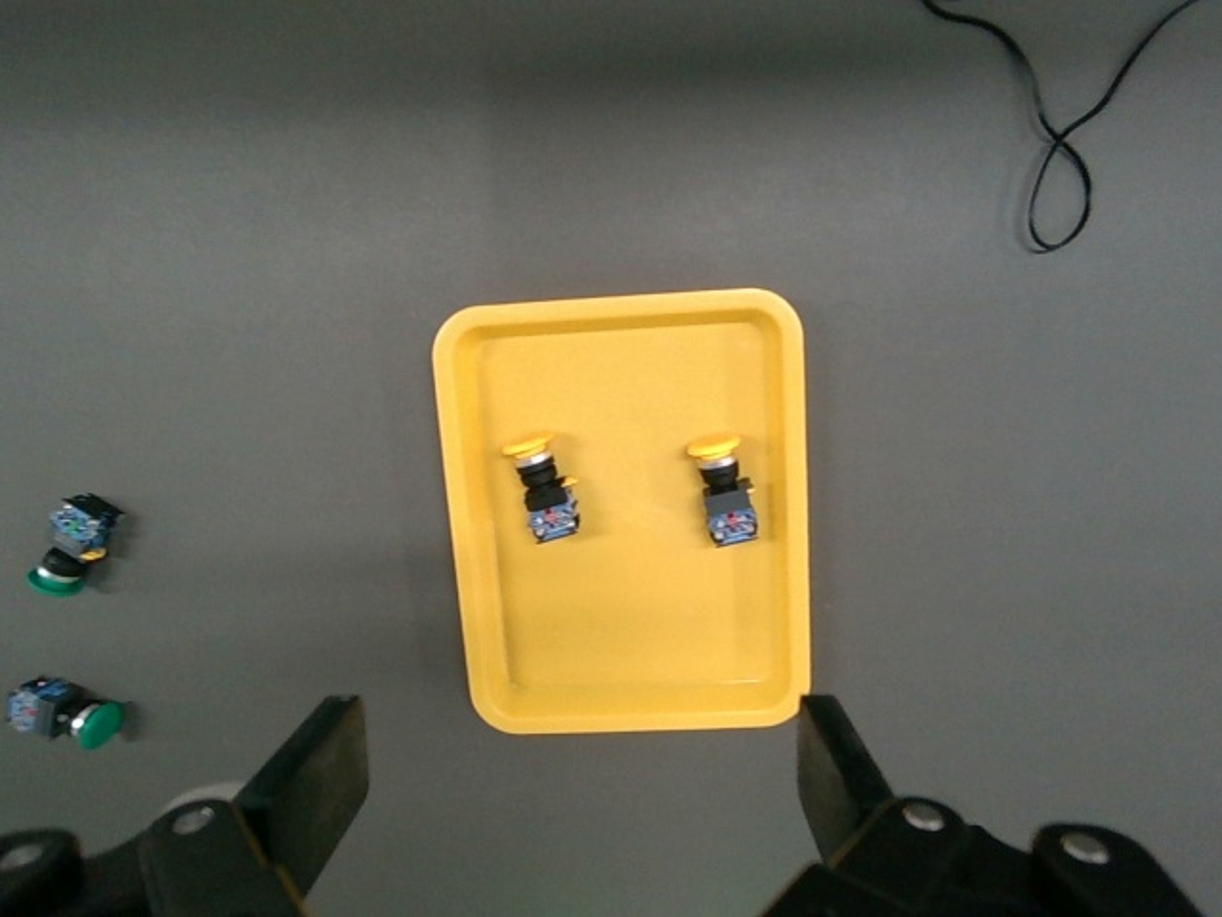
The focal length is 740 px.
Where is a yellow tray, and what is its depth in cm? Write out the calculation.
Pixel: (621, 625)
Endpoints: (615, 298), (637, 729)
Size in the image = sqrt((637 - 615)**2 + (729 - 298)**2) = 432 px
True size ~ 33.3 cm
Depth = focal length * true size / size in the image = 740 * 33.3 / 432 = 57.0 cm
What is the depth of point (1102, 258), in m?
0.523
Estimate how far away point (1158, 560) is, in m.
0.560
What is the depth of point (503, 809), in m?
0.638
